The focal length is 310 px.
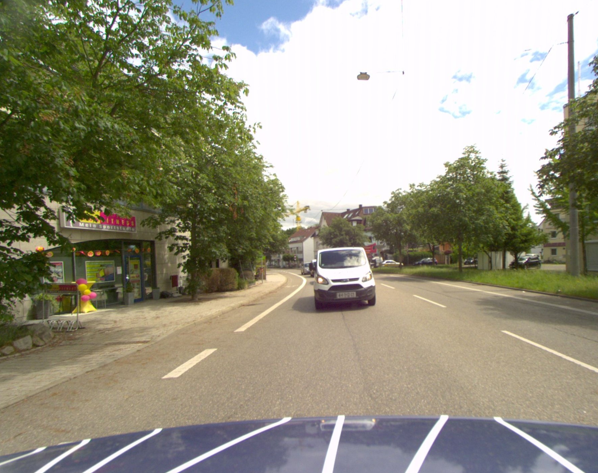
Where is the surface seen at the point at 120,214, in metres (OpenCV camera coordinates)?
(-5.25, -0.61, 10.19)

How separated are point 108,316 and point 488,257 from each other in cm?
3132

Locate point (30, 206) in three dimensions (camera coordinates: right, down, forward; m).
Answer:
(-5.05, -0.54, 6.76)

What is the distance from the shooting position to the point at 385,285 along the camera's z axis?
1717cm

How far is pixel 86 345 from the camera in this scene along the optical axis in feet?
26.3

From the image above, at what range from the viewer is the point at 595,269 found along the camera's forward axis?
1781 cm

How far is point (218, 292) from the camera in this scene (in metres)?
18.9

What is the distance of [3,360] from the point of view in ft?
21.8

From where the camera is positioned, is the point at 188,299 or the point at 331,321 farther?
the point at 188,299

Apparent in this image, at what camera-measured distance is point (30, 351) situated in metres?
7.13

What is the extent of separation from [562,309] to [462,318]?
3780 millimetres

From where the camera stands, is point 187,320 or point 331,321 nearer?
point 331,321

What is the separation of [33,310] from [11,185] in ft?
26.2

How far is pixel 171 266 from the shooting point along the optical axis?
1740cm

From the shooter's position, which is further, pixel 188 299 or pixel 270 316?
pixel 188 299

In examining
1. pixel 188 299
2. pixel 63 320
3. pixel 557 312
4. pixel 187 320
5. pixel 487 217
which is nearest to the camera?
pixel 557 312

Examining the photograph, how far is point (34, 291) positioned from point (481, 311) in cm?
1134

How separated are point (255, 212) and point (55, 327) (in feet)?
32.6

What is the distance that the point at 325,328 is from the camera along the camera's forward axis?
7.36 meters

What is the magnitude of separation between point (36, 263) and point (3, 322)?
1623 mm

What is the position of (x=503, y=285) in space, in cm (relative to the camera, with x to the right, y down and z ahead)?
(1014, 236, 1360)

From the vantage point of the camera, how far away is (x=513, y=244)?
72.8 feet

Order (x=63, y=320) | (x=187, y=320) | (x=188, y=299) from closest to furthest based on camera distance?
1. (x=187, y=320)
2. (x=63, y=320)
3. (x=188, y=299)
